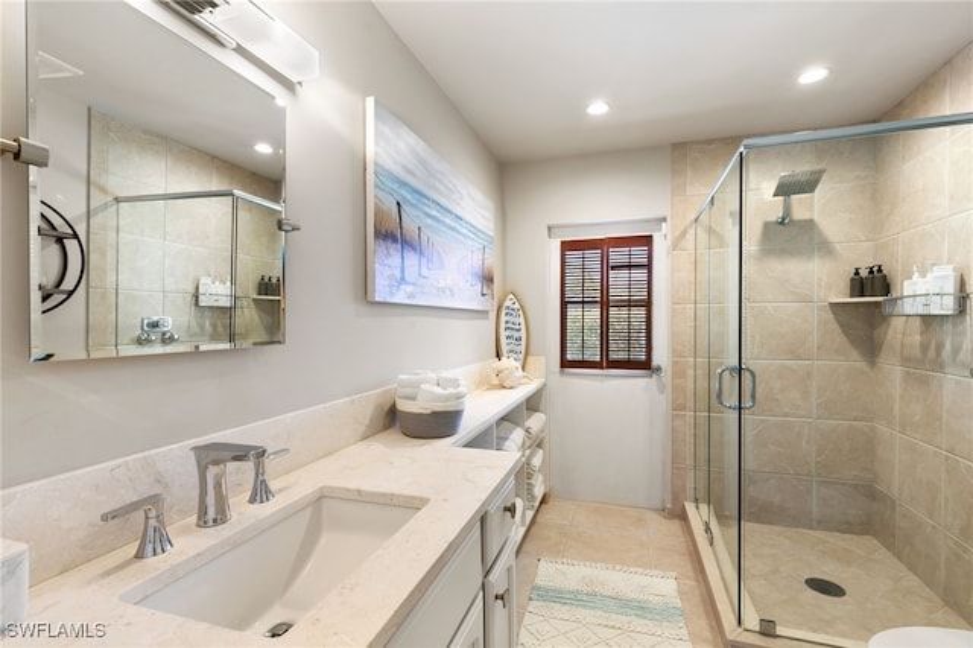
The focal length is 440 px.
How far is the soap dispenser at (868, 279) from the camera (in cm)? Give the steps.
Opposite edges: (869, 266), (867, 296)
Physical size ≈ 16.0 cm
Size in the image = sqrt((869 - 867)^2 + (296 - 266)^2) = 30 px
Depth = focal length * physical size / size in the image = 440 * 16.0 / 30 = 234.7 cm
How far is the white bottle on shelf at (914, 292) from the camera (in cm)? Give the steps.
Opposite edges: (914, 268), (910, 316)
Physical size ≈ 23.2 cm
Size in the image = sqrt((914 - 910)^2 + (316 - 268)^2) = 48 px
Depth = focal length * physical size / size in the image = 440 * 23.2 / 48 = 212.7 cm
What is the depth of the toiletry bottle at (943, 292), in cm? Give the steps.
Opposite edges: (943, 264), (943, 315)
Physical size ≈ 22.1 cm
Size in the image = 315 - 264 = 51 px
Depth = focal length * physical size / size in the image = 440 * 22.1 / 51 = 190.7 cm
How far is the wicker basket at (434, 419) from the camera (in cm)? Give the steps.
Opposite edges: (395, 417), (461, 422)
Physical size ≈ 22.8 cm
Size in the image = sqrt((461 - 395)^2 + (422 - 417)^2) = 66 px
Depth = focal length * physical size / size in the image = 440 * 22.8 / 66 = 152.0 cm
